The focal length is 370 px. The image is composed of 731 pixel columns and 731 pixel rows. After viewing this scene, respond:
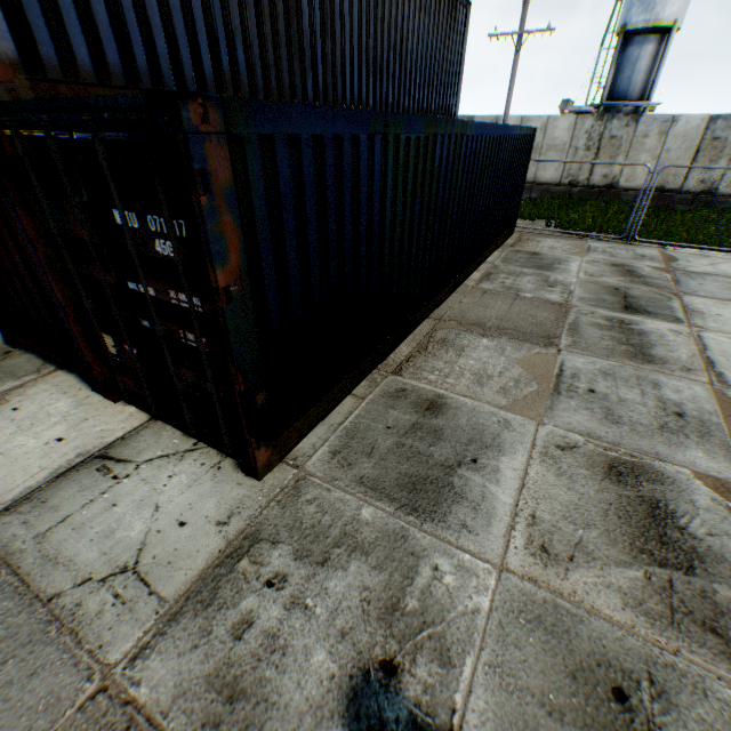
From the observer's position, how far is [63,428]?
13.5 ft

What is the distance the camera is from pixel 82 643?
2395 mm

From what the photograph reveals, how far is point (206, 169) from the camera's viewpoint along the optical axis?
215cm

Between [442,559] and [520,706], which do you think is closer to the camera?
[520,706]

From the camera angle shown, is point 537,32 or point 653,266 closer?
point 653,266

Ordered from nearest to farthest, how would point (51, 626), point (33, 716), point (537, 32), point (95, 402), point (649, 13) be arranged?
point (33, 716) → point (51, 626) → point (95, 402) → point (537, 32) → point (649, 13)

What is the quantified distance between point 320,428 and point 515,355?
325 cm

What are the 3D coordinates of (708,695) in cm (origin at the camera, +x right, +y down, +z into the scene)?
(207, 199, 221)

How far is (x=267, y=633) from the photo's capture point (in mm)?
2455

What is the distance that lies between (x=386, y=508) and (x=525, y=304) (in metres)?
5.57

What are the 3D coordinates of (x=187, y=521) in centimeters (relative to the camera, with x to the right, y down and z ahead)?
(-153, 134, 315)

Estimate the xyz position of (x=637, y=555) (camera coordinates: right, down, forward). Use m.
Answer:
(2.19, 1.53, 2.94)

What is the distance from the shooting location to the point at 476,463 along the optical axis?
3742 millimetres

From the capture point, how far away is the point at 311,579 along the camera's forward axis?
2752mm

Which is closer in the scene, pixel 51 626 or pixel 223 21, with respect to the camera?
pixel 51 626

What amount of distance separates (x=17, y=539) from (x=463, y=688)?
11.7ft

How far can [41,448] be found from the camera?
3854 millimetres

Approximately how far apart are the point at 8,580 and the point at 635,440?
5.85 meters

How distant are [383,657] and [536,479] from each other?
83.7 inches

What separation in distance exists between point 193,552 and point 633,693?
311 centimetres

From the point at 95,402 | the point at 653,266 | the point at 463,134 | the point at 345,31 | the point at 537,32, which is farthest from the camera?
the point at 537,32

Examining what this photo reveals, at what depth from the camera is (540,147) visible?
59.5 feet

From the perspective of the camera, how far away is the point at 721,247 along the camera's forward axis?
1078 cm
